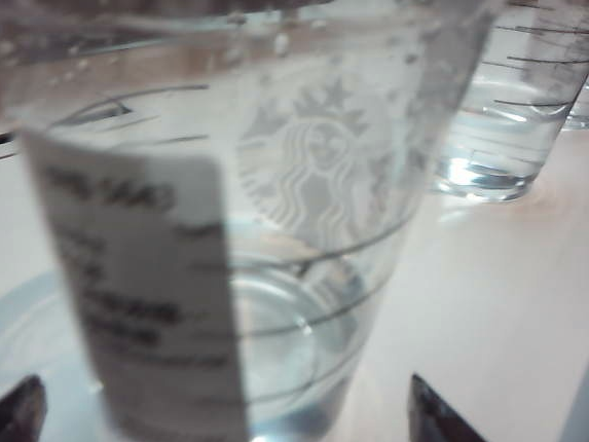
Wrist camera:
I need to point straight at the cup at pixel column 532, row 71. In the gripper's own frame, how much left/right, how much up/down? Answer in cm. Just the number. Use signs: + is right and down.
13.1, -2.8
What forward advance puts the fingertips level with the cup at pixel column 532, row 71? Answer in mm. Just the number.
159
